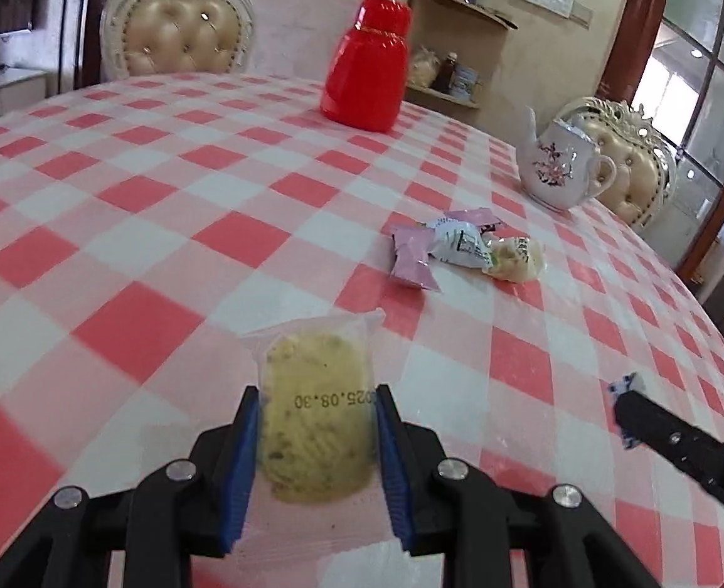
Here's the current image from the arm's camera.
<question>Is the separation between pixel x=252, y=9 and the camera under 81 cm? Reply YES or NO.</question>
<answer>NO</answer>
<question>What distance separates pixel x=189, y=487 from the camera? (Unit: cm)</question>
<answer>6.8 cm</answer>
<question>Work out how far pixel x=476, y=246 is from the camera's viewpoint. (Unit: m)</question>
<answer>0.319 m</answer>
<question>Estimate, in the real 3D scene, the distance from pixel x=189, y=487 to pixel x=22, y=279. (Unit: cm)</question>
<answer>21.0 cm</answer>
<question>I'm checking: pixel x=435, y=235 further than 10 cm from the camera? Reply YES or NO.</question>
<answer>YES</answer>
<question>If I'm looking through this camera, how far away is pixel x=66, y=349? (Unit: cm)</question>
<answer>15.4 cm</answer>
